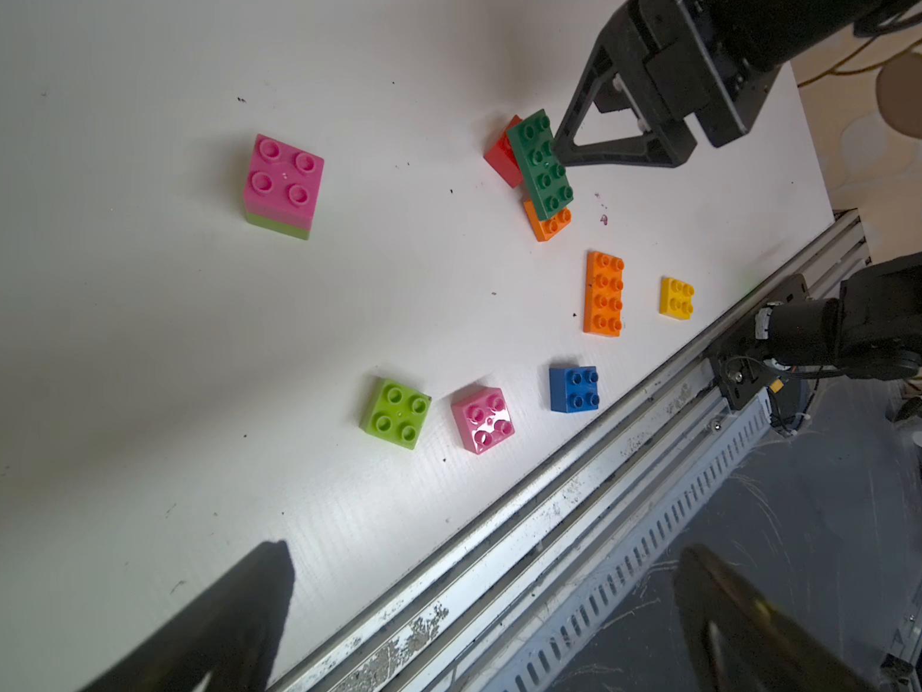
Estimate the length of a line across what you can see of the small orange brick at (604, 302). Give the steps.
Actual span ≈ 6.4 cm
Edge pixels: (602, 335), (607, 254)
Span in pixels = √((607 - 602)² + (335 - 254)²) = 81 px
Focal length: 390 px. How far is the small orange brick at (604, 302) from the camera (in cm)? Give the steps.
Distance = focal length × actual span / span in pixels = 390 × 6.4 / 81 = 30.8 cm
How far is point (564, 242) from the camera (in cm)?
31.9
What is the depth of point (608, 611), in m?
0.312
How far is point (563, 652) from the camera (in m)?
0.291
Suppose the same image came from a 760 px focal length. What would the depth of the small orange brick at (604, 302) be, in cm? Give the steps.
Distance = focal length × actual span / span in pixels = 760 × 6.4 / 81 = 60.0 cm
